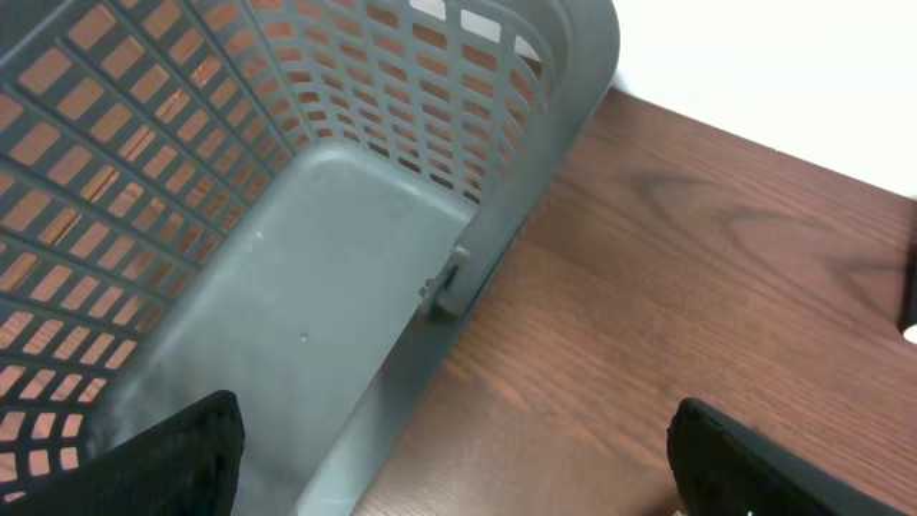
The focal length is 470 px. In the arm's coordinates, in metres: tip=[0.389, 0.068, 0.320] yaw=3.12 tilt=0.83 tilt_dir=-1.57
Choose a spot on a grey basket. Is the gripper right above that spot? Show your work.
Grey basket: pixel (325, 138)
Going straight down, the gripper lands at: (471, 435)
Offset right in the picture ≈ -0.144 m
Offset up in the picture ≈ 0.273 m
Picture right, in the arm's axes = (cos(yaw), sin(yaw)) = (cos(3.12), sin(3.12)) = (-1.000, 0.022)
Picture up, in the arm's axes = (-sin(yaw), cos(yaw)) = (-0.022, -1.000)
Move = offset right × picture right + offset up × picture up = -0.144 × (-1.000, 0.022) + 0.273 × (-0.022, -1.000) = (0.138, -0.276) m
Target = tip + move = (0.389, 0.068) + (0.138, -0.276) = (0.527, -0.208) m
Distance to move = √(0.138² + (-0.276)²) = 0.309 m
Lined up (within 0.02 m)? 0.309 ≥ 0.02, so no
